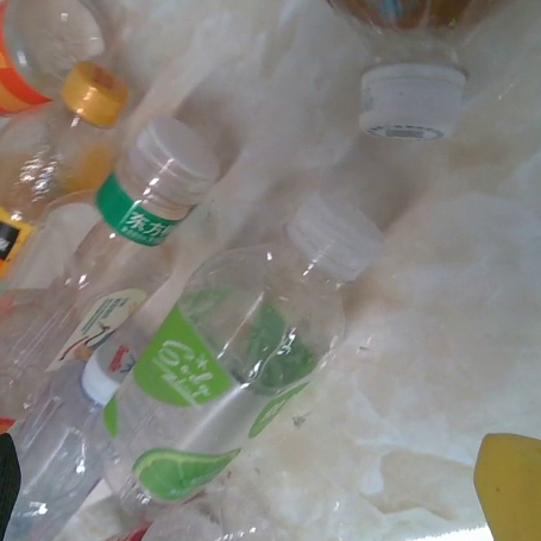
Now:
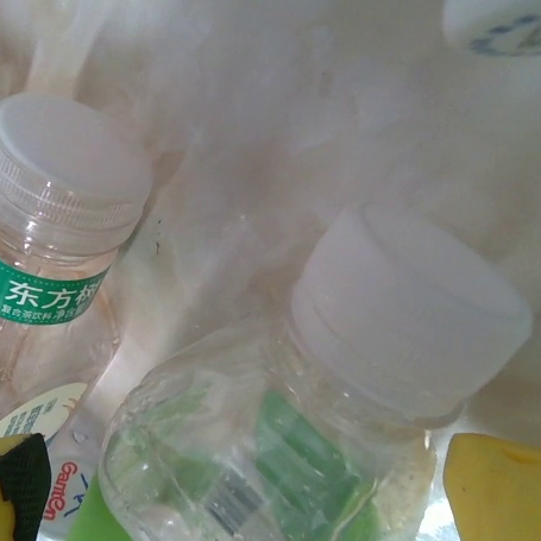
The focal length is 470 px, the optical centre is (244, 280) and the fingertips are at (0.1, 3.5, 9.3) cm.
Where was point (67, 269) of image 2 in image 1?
[164, 211]
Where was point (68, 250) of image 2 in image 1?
[168, 199]
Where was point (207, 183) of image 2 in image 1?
[247, 180]
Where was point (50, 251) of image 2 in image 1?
[159, 198]
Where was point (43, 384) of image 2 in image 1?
[127, 282]
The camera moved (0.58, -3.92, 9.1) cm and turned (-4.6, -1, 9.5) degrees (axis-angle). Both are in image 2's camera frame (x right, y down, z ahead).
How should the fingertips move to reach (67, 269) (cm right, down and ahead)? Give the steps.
In image 1: (164, 211)
Lens distortion: small
Without the rotation = (164, 211) rotated by (4.6, 1, -9.5) degrees = (158, 186)
Shift in x = 158 − 67 = 91 px
Pixels from centre = 158 − 244 = -86 px
Depth = (focal length × move right − pixels from centre × move ahead) / shift = (470 × 0.58 − (-86) × 9.1) / 91 = (272.6 − (-782.6)) / 91 = 1055.2 / 91 = 11.6 cm
Right of the camera = (x − centre x) × depth / focal length = (67 − 244) × 11.6 / 470 = -4.4 cm
Down from the camera = (y − centre y) × depth / focal length = (269 − 280) × 11.6 / 470 = -0.3 cm
From the fingertips = (right, down, depth) − fingertips = (-4.4, -0.3, 11.6) − (0.1, 3.5, 9.3) = (-4.5, -3.8, 2.3) cm
Is that point where the fingertips would close? no
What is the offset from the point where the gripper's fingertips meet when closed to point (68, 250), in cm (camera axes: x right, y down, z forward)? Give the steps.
In image 1: (168, 199)
Lens distortion: small
Without the rotation = (168, 199) rotated by (4.6, 1, -9.5) degrees = (160, 173)
Shift in x = 160 − 68 = 92 px
Pixels from centre = 160 − 244 = -84 px
Depth = (focal length × move right − pixels from centre × move ahead) / shift = (470 × 0.58 − (-84) × 9.1) / 92 = (272.6 − (-764.4)) / 92 = 1037 / 92 = 11.3 cm
Right of the camera = (x − centre x) × depth / focal length = (68 − 244) × 11.3 / 470 = -4.2 cm
Down from the camera = (y − centre y) × depth / focal length = (250 − 280) × 11.3 / 470 = -0.7 cm
From the fingertips = (right, down, depth) − fingertips = (-4.2, -0.7, 11.3) − (0.1, 3.5, 9.3) = (-4.3, -4.2, 2.0) cm
Is that point where the fingertips would close? no
